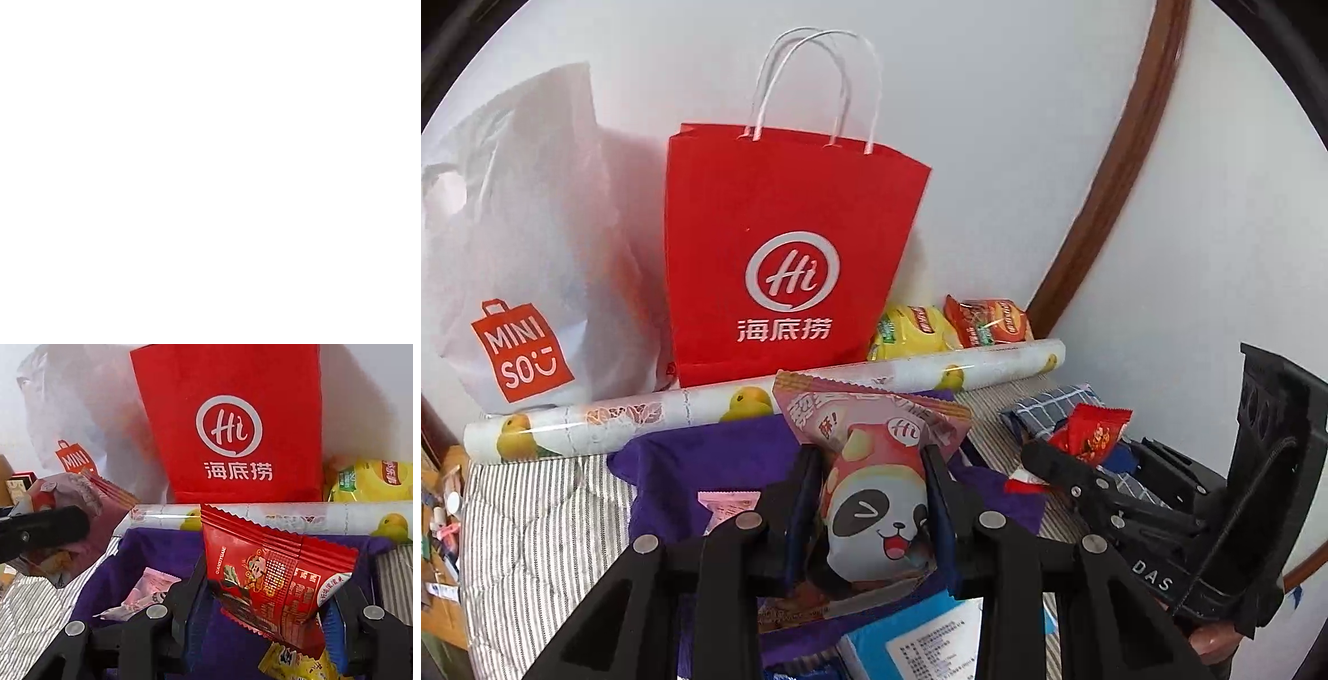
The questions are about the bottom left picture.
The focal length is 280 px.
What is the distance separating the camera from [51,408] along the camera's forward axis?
347 mm

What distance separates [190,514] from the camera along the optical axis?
1.228 ft

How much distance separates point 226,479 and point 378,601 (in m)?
0.250

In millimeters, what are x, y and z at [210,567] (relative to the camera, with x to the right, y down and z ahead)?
(1, 20, 100)

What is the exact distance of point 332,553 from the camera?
0.247 ft

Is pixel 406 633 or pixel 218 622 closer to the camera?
pixel 406 633

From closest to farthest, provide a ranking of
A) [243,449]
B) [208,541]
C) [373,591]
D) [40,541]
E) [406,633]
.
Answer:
1. [406,633]
2. [208,541]
3. [40,541]
4. [373,591]
5. [243,449]

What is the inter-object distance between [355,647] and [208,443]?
0.324 m

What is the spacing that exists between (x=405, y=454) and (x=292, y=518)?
0.253 meters

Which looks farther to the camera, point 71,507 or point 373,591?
point 373,591

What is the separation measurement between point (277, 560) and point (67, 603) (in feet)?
1.295

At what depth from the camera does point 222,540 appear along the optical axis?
9.5 cm

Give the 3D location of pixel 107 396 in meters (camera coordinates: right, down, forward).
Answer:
(-0.150, -0.159, 0.365)

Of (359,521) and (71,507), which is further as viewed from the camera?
(359,521)

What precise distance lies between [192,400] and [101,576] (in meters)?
0.249

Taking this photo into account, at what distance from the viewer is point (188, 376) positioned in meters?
0.302

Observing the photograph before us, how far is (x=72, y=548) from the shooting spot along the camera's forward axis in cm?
13.9

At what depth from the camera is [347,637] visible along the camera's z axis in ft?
0.215

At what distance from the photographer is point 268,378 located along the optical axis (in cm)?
27.4

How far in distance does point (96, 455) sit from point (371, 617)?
40.8 cm

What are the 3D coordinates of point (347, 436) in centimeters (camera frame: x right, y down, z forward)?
(22.2, -12.0, 39.3)

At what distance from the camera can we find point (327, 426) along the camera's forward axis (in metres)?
0.394

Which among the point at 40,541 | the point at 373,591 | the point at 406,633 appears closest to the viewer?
the point at 406,633
